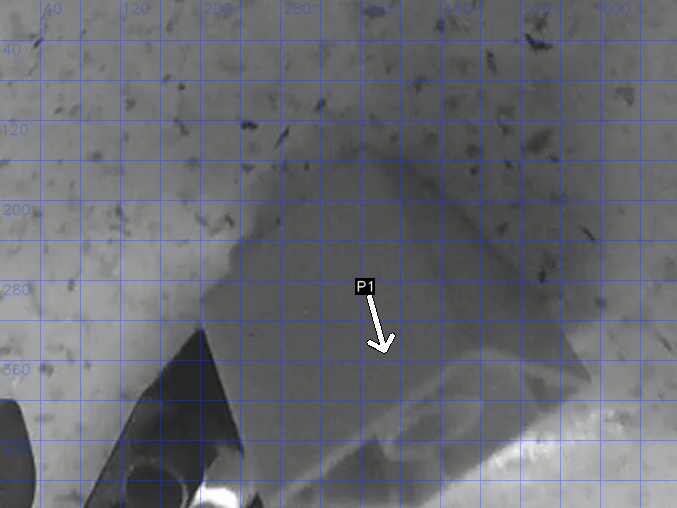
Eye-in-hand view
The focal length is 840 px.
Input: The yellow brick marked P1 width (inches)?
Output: 1.5
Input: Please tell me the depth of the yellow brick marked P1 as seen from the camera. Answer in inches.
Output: 3.5
